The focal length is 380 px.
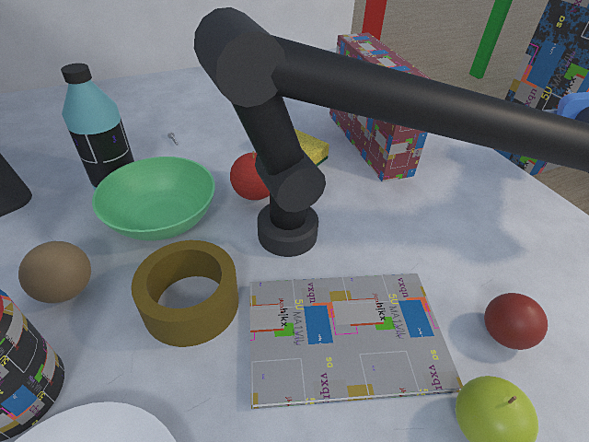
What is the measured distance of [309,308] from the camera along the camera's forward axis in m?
0.415

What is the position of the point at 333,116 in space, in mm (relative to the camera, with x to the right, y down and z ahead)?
(75, -200, 727)

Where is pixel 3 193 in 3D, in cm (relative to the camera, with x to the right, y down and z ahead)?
(-41.0, -3.8, 53.3)

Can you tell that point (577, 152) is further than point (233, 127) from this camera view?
No

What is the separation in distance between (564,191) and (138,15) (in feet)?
5.829

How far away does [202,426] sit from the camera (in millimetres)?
335

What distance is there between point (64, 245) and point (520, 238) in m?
0.565

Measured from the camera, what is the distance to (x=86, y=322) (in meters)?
0.405

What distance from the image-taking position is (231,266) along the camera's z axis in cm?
40.5

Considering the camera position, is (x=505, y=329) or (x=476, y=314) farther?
(x=476, y=314)

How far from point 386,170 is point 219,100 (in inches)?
15.37

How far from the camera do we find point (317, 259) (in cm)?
47.9

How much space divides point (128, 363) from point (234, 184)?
25.7cm

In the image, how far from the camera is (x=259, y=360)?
0.370 m

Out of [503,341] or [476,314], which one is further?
[476,314]

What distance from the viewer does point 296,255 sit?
0.476 m

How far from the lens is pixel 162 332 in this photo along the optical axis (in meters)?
0.374

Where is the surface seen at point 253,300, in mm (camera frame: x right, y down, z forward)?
(-45, 88, 419)

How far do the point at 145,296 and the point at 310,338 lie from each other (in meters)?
0.170

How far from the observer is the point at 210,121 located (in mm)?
716

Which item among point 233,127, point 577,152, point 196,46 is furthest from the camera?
point 233,127

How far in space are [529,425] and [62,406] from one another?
397mm

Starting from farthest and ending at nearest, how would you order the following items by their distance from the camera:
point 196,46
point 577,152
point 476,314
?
point 476,314, point 577,152, point 196,46
